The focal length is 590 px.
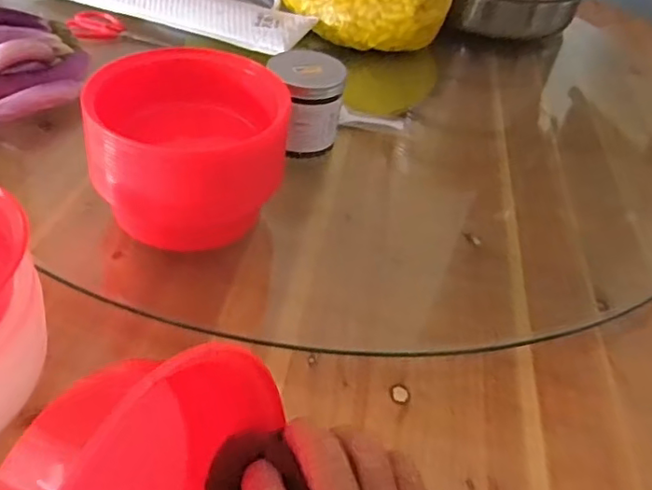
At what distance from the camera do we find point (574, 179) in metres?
0.715

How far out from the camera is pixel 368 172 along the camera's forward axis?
0.685 m

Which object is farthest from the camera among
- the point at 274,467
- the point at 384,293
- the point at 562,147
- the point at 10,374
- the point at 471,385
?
the point at 562,147

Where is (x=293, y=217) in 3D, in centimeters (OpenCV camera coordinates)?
(-3.5, -3.0, 60.2)

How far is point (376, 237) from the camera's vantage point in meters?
0.592

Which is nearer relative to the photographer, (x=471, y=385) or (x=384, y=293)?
(x=471, y=385)

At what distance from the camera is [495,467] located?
44.4 centimetres

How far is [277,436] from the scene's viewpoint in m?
0.304

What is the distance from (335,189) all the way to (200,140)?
20.1cm

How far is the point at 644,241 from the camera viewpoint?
646 millimetres

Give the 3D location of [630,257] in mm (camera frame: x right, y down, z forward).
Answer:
(295, 8, 625)

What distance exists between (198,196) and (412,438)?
0.810ft

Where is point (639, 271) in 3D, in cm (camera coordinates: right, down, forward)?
(29.6, 2.1, 61.1)

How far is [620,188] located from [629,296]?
0.197m

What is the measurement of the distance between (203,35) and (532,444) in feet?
2.066

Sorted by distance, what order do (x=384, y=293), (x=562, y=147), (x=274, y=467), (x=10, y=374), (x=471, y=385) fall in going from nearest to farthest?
(x=274, y=467) < (x=10, y=374) < (x=471, y=385) < (x=384, y=293) < (x=562, y=147)

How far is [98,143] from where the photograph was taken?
443mm

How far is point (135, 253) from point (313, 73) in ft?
0.833

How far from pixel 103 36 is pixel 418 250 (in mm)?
543

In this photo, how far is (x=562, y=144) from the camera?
791 mm

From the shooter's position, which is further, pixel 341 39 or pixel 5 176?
pixel 341 39

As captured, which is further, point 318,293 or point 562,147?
point 562,147

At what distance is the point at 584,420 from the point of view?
48.1 cm
